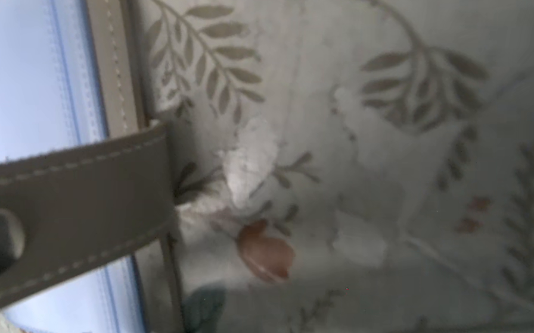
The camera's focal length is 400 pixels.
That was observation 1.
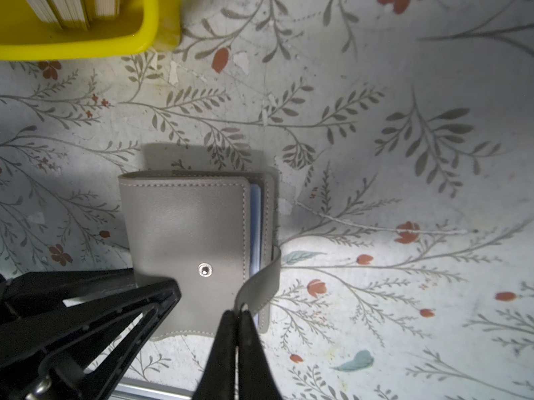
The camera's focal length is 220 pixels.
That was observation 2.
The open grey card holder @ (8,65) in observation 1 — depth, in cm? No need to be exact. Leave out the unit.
9
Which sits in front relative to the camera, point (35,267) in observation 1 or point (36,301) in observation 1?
point (35,267) in observation 1
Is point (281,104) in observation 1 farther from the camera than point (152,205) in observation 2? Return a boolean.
false
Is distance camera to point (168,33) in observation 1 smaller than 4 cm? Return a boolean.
false
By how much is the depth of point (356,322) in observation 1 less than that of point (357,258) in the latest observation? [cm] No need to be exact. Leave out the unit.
5
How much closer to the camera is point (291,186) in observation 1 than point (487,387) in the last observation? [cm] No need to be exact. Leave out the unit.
7
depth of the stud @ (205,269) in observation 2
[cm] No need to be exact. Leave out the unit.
13
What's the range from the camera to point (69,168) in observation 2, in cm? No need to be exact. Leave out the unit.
13
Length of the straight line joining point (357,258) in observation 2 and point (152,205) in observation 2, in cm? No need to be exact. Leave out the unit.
12
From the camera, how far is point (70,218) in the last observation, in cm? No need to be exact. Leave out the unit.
14
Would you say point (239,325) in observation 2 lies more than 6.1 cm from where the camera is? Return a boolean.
true
